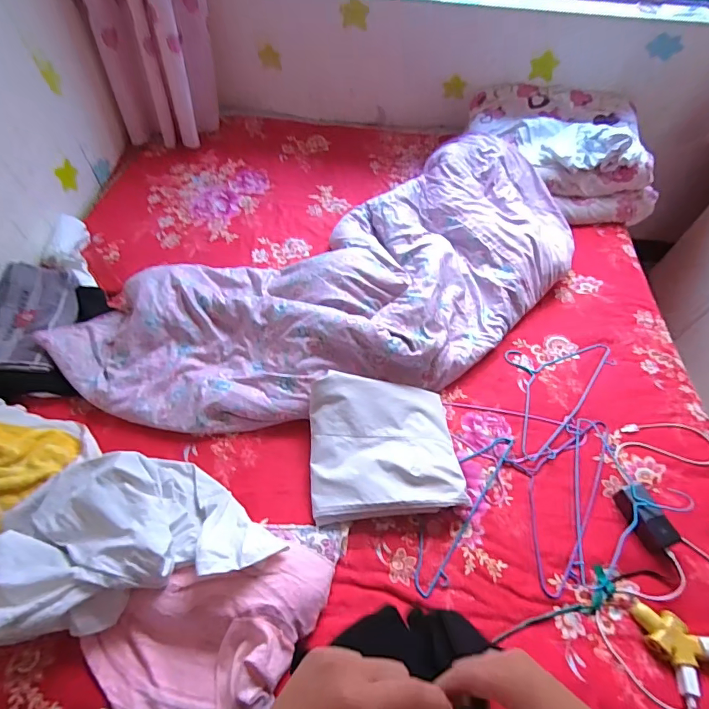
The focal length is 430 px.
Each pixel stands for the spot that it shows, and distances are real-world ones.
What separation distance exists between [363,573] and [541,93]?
1631mm

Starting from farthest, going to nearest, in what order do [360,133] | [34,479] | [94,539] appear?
[360,133]
[34,479]
[94,539]

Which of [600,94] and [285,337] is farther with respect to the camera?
[600,94]

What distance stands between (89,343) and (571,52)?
5.884 feet

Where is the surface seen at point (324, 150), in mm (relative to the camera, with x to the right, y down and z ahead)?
(-115, -780, 1632)

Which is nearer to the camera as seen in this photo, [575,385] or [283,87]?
[575,385]

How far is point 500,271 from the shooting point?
3.951 feet

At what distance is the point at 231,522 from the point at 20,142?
3.811ft

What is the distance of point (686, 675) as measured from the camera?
2.386ft

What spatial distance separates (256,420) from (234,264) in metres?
0.54

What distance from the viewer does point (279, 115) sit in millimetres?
1700

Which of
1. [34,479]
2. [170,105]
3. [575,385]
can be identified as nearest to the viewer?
[34,479]

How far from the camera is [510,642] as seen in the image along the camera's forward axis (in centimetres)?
74.5

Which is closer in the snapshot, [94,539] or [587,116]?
[94,539]

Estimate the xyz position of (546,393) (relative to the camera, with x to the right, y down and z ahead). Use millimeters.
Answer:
(487, 99, 1080)

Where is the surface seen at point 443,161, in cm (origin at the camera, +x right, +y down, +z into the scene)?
(29.2, -63.6, 140.3)

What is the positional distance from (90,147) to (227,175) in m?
0.43

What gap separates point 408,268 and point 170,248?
0.73 metres

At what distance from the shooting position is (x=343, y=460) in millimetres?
910

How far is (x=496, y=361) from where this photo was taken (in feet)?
3.67

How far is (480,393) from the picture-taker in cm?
106.9

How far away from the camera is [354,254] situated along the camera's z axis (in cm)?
116.1

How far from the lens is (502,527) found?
0.89 m
